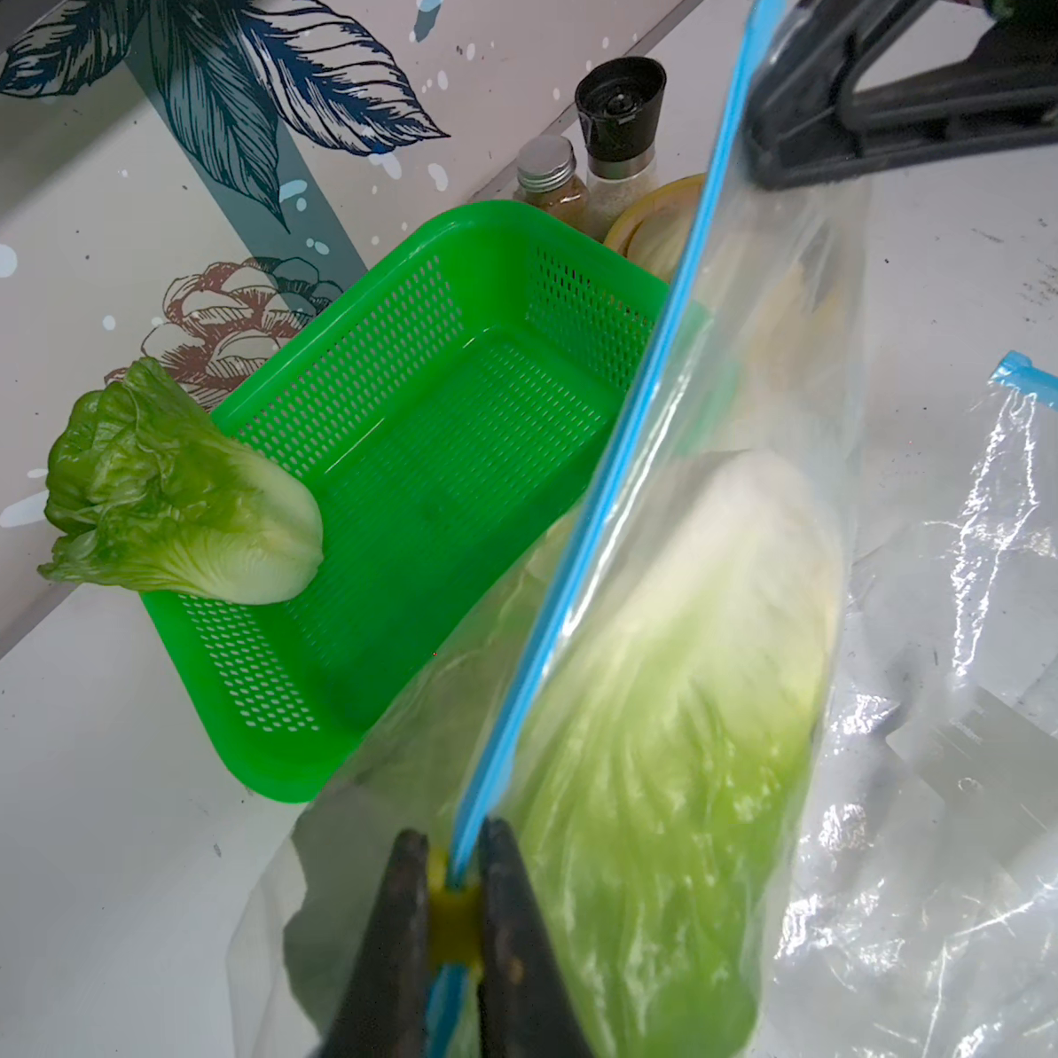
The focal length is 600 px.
Comparing the cabbage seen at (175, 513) with the spice bottle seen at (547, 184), which is smaller in real life?
A. the spice bottle B. the cabbage
Answer: A. the spice bottle
Looking at the cabbage, would the green basket seen at (435, 405) have to come closer to the camera or go farther from it to end up there?
A. closer B. farther
Answer: A. closer
The green basket seen at (435, 405): which way does the cabbage have to move to get there, right or left?
A. right B. left
Answer: A. right
In terms of the image's left and right, which way does the cabbage go to reach the spice bottle?
A. right B. left
Answer: A. right
If someone slid the green basket seen at (435, 405) over to the spice bottle, would it travel up or down in the frame?
A. up B. down
Answer: A. up
To drag the cabbage across to the spice bottle, does it go up or down in the image?
A. down B. up
Answer: B. up
